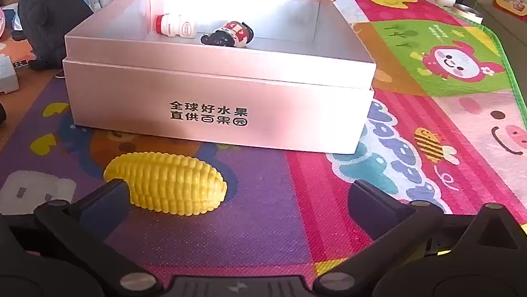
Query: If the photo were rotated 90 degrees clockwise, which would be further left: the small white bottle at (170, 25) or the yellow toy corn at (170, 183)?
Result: the yellow toy corn
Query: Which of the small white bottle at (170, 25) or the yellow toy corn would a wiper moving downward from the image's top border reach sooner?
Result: the small white bottle
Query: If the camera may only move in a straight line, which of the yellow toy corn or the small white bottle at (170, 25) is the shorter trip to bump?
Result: the yellow toy corn
